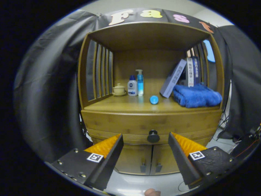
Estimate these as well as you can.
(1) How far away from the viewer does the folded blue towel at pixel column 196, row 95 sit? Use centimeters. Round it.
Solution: The depth is 23 centimeters.
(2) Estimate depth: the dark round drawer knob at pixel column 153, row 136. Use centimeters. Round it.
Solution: I'd estimate 23 centimeters.
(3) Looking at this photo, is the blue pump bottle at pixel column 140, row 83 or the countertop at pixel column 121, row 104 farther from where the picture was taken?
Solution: Probably the blue pump bottle.
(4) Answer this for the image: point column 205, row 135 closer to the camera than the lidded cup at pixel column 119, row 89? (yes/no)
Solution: yes
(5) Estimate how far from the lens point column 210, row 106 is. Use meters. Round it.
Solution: 0.22 meters or so.
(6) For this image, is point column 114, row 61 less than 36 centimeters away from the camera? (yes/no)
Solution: no
